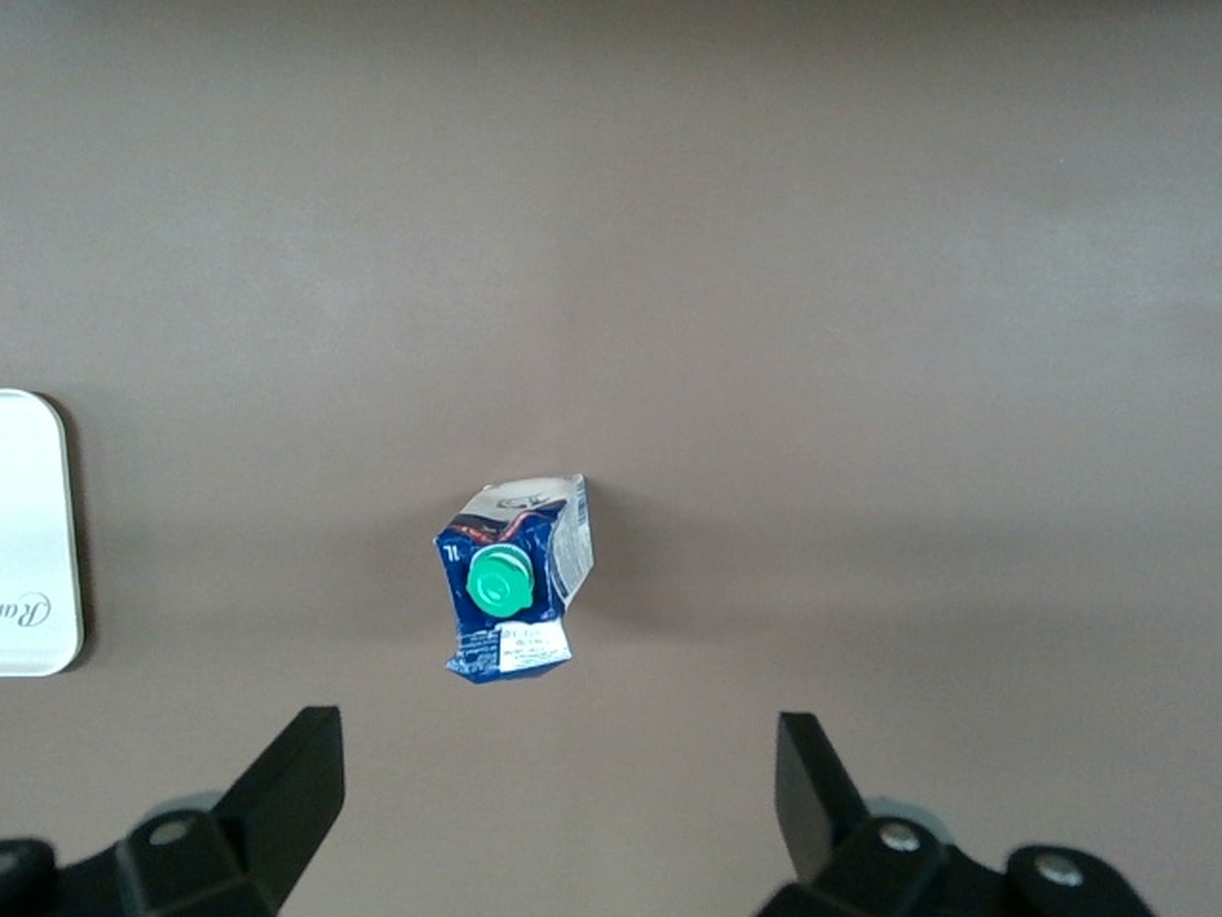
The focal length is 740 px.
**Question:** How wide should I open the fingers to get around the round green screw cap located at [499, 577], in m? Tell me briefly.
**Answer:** Best guess: 0.034 m.

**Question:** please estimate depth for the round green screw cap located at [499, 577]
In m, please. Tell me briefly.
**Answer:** The depth is 0.369 m.

